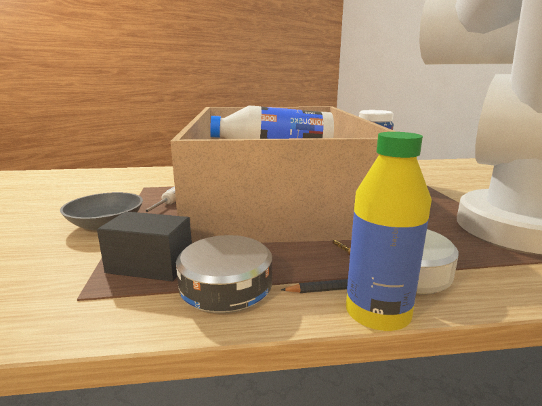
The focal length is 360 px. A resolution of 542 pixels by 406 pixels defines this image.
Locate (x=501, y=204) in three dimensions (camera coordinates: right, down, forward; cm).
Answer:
(27.2, 0.2, 42.7)

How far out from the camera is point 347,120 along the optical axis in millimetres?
615

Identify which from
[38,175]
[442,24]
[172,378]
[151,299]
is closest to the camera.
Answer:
[172,378]

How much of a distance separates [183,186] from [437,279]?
0.27m

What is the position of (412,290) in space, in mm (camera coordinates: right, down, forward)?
(108, 67, 276)

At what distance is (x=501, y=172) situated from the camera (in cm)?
42.3

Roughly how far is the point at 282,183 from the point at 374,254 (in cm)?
16.0

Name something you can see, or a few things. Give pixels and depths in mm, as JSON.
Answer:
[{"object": "bottle", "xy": [273, 124], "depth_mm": 487}, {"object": "pencil", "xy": [318, 286], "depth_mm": 327}, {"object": "bowl", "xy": [99, 208], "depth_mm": 496}, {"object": "can", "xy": [224, 273], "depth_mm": 290}]

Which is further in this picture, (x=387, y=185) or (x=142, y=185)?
(x=142, y=185)

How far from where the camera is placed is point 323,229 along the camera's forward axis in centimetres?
42.1

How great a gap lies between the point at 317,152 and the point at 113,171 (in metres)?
0.50

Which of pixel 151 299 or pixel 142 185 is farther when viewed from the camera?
pixel 142 185

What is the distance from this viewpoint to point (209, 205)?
1.315ft

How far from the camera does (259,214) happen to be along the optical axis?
1.342 feet

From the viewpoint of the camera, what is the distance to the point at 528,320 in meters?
0.29

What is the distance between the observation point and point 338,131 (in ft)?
2.23

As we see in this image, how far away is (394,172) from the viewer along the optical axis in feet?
0.82

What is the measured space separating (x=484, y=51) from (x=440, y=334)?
0.38 m
